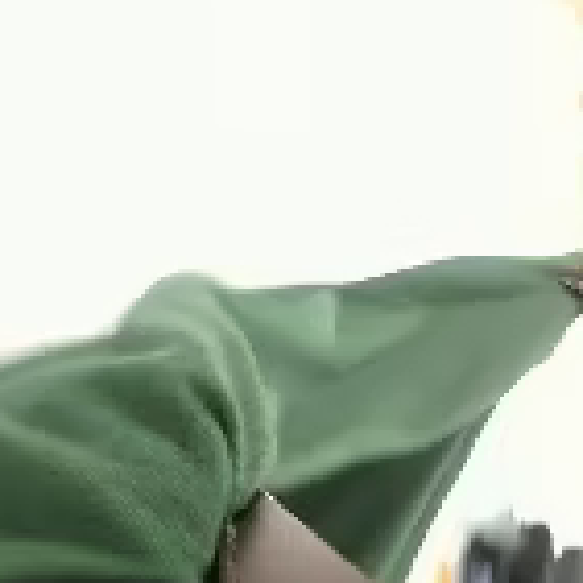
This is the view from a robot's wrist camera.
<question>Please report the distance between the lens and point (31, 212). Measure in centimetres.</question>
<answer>Estimated at 46.0 centimetres.</answer>
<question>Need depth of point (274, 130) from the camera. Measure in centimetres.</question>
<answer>It's about 66.8 centimetres away.</answer>
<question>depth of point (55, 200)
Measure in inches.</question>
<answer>It's about 18.8 inches away.</answer>
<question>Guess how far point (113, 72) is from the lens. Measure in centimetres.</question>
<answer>The depth is 53.8 centimetres.</answer>
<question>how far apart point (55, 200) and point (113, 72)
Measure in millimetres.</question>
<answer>About 97 millimetres, straight-line.</answer>
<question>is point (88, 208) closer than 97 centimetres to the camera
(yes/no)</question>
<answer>yes</answer>
